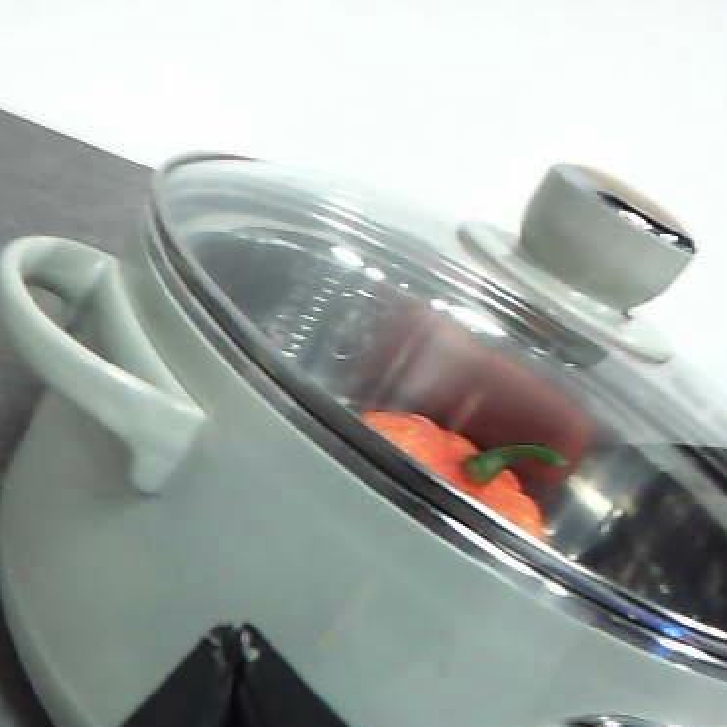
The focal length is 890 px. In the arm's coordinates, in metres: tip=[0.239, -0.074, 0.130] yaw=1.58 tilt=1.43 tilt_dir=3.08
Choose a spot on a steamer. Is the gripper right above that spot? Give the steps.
Steamer: at (237, 574)
Going straight down, the gripper lands: below the image
Offset right in the image ≈ 0.014 m
Offset up in the image ≈ 0.058 m
Image right, in the arm's axes = (cos(yaw), sin(yaw)) = (cos(1.58), sin(1.58)) = (-0.009, 1.000)
Image up, in the arm's axes = (-sin(yaw), cos(yaw)) = (-1.000, -0.009)
Move = offset right × image right + offset up × image up = 0.014 × (-0.009, 1.000) + 0.058 × (-1.000, -0.009) = (-0.058, 0.013) m
Target = tip + move = (0.239, -0.074) + (-0.058, 0.013) = (0.181, -0.061) m
Length of the move = √((-0.058)² + 0.013²) = 0.059 m
Lined up (within 0.02 m)? 0.059 ≥ 0.02, so no
